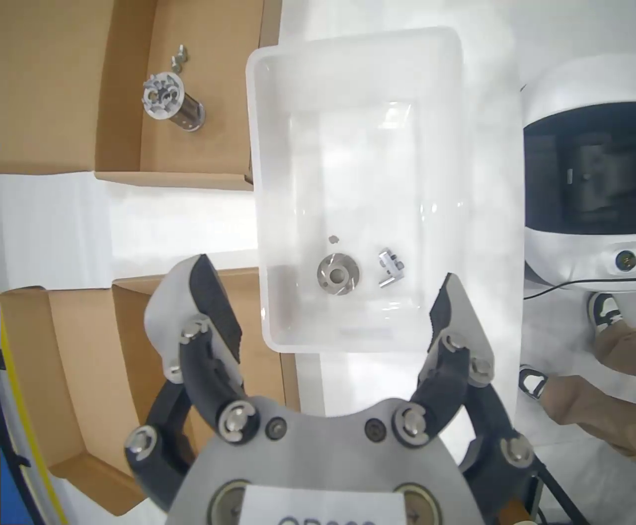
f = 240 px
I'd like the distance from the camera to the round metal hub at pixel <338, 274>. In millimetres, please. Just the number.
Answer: 306
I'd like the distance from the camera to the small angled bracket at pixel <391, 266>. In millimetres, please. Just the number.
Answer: 304
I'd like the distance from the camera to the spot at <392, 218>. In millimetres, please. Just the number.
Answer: 303
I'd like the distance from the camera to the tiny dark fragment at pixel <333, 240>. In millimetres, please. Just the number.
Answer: 314
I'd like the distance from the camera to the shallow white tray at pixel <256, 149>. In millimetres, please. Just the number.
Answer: 227
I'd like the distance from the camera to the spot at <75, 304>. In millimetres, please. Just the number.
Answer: 324
